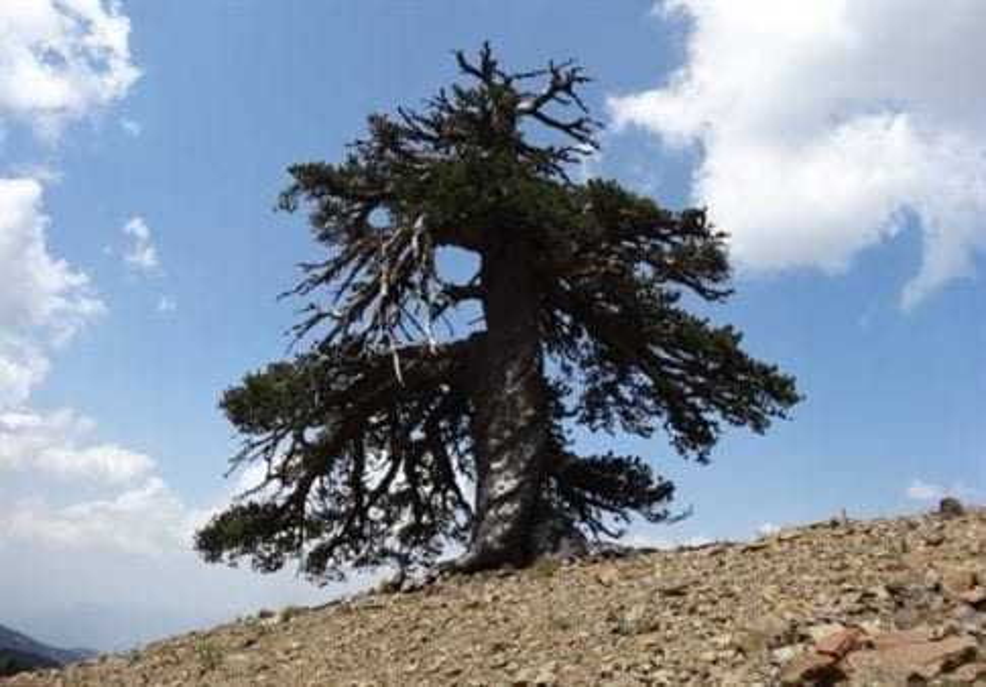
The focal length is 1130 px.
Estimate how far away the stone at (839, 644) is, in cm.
829.7
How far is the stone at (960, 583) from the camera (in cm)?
943.8
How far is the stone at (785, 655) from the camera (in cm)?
857.0
